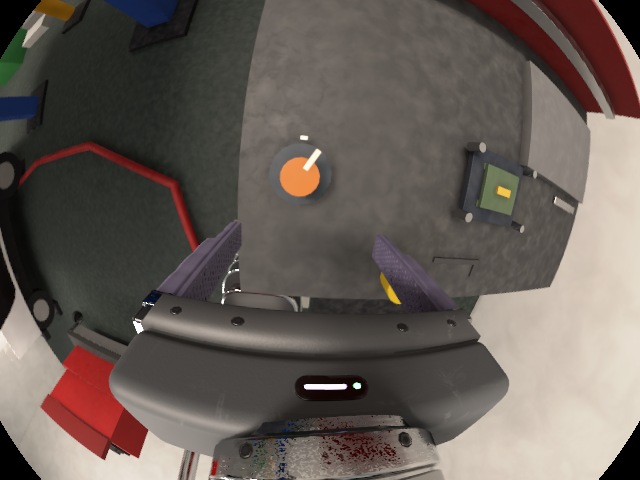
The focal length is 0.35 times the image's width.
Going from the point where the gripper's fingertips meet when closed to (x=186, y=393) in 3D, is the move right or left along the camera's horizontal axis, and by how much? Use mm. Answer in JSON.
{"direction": "left", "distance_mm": 22}

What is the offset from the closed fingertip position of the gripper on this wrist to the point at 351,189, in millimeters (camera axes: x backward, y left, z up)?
(-246, -77, 106)

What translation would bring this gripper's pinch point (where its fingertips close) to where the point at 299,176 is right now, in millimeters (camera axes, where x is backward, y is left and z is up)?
(-146, 23, 104)

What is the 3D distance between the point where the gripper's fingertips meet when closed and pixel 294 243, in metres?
0.286

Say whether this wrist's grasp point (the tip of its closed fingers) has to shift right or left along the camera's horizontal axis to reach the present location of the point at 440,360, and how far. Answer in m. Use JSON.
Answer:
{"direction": "right", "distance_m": 0.049}

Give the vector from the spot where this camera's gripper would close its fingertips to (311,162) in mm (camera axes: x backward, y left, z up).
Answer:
(-136, 3, 125)

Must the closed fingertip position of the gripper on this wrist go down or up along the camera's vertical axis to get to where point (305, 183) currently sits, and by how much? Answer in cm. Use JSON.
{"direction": "up", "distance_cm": 9.3}

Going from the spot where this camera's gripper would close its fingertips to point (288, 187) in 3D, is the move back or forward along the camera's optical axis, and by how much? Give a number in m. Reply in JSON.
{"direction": "forward", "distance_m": 0.151}

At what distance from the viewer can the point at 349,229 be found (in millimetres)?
487

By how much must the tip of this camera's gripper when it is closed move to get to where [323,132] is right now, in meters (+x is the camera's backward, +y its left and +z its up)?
(-0.199, -0.017, 0.214)

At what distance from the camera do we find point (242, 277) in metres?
0.514

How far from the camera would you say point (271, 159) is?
0.420m

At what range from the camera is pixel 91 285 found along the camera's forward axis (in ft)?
4.833

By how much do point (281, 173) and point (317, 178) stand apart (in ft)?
0.197

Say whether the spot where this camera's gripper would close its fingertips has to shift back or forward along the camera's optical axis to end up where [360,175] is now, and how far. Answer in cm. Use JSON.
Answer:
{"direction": "forward", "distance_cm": 23.6}

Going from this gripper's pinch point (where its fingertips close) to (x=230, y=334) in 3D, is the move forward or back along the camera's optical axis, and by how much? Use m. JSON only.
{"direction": "back", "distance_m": 0.147}

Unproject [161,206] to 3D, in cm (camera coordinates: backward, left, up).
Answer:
(-128.3, 112.6, 23.8)

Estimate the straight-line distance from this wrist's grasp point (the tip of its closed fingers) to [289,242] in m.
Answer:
0.287

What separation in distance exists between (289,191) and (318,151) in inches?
3.23

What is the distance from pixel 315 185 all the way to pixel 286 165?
0.192ft
